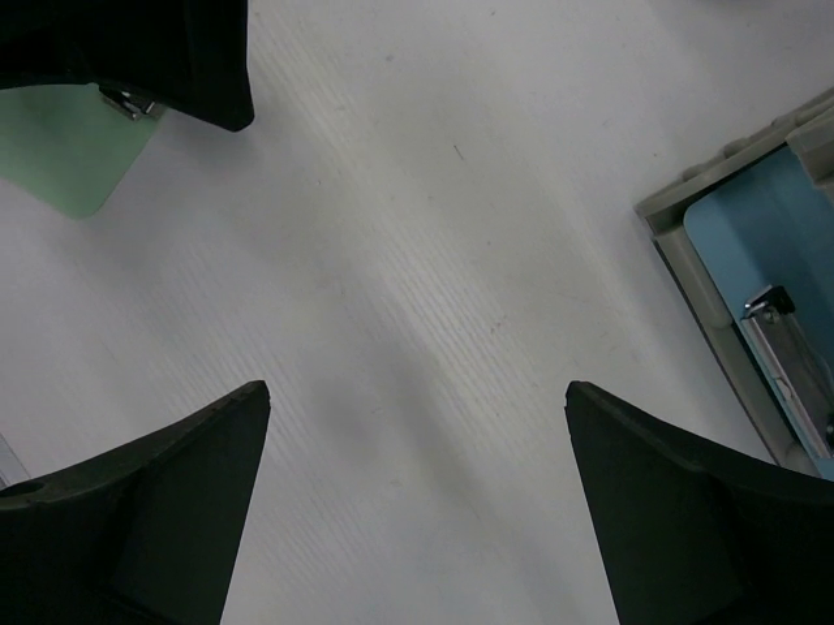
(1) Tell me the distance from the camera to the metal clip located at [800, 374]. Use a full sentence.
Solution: The camera depth at the metal clip located at [800, 374] is 27.1 cm.
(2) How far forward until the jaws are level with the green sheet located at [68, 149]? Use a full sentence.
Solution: The forward distance from the fingertips along the gripper's pointing direction to the green sheet is 15.3 cm.
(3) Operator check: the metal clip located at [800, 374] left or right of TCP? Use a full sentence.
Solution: Relative to the end effector, the metal clip located at [800, 374] falls on the right.
